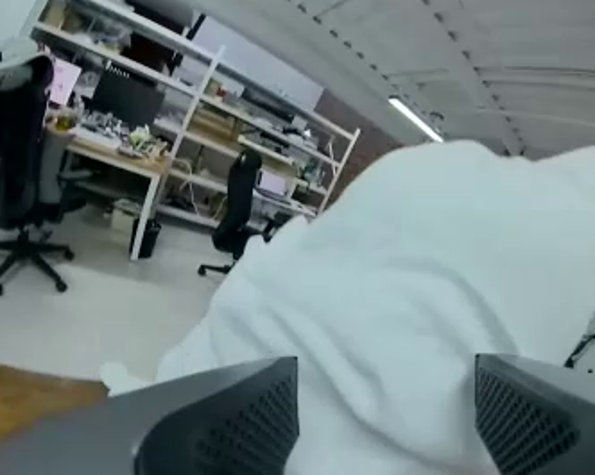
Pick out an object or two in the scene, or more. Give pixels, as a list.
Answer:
- white bulk (423,264)

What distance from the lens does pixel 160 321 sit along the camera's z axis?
4.552ft

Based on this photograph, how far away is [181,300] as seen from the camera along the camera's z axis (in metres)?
1.621

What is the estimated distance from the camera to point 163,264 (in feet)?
6.199

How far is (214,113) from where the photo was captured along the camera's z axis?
240.8cm
